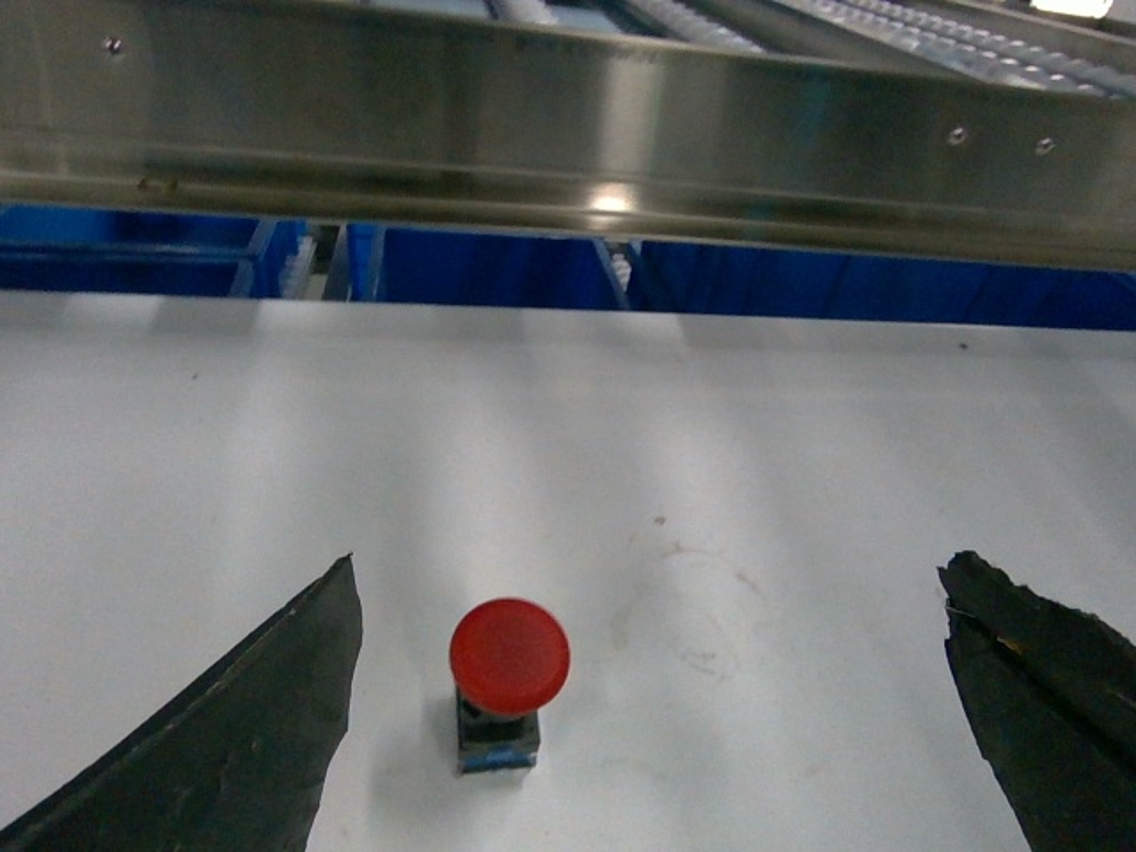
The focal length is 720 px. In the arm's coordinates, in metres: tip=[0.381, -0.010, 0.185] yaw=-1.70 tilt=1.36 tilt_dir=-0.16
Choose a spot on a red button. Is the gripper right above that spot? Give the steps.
Red button: pixel (506, 657)
Spot straight below the gripper: below the image
Offset right in the image ≈ -0.016 m
Offset up in the image ≈ 0.061 m
Image right, in the arm's axes = (cos(yaw), sin(yaw)) = (cos(-1.70), sin(-1.70)) = (-0.129, -0.992)
Image up, in the arm's axes = (-sin(yaw), cos(yaw)) = (0.992, -0.129)
Move = offset right × image right + offset up × image up = -0.016 × (-0.129, -0.992) + 0.061 × (0.992, -0.129) = (0.063, 0.008) m
Target = tip + move = (0.381, -0.010) + (0.063, 0.008) = (0.444, -0.002) m
Distance to move = √(0.063² + 0.008²) = 0.064 m
Lined up (within 0.02 m)? 0.064 ≥ 0.02, so no
